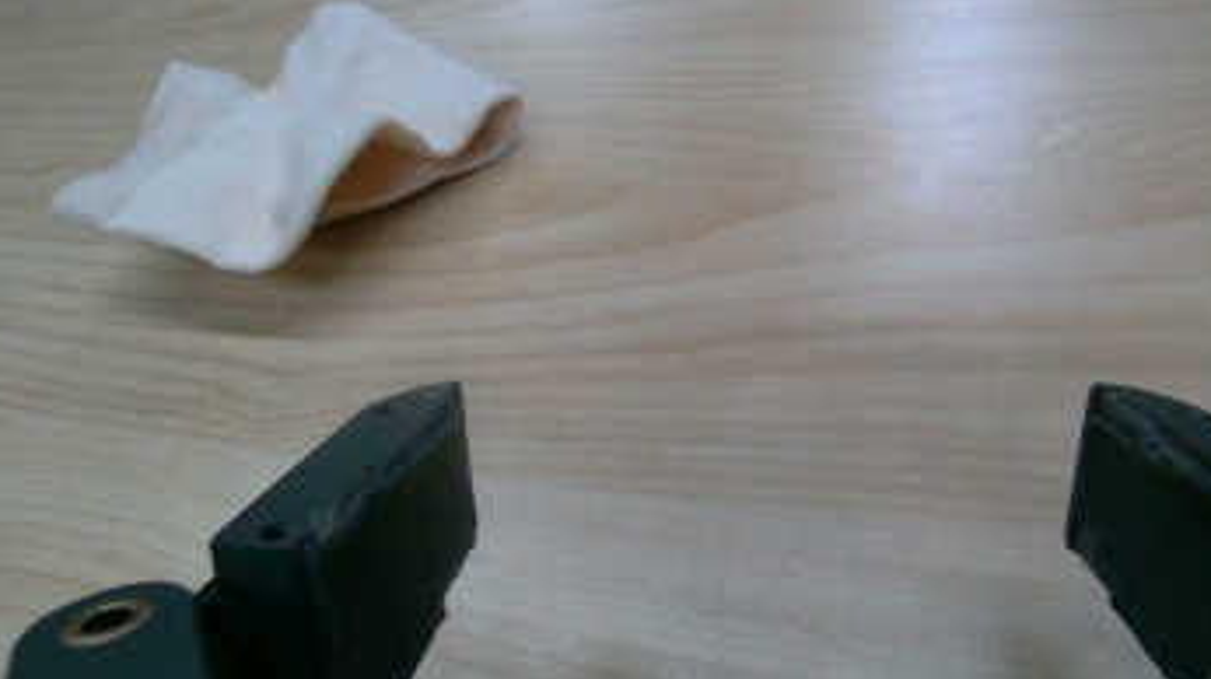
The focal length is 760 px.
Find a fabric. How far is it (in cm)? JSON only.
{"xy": [253, 162], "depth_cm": 17.9}
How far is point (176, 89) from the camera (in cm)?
19.3
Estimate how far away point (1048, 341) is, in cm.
14.0
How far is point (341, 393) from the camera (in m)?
0.156
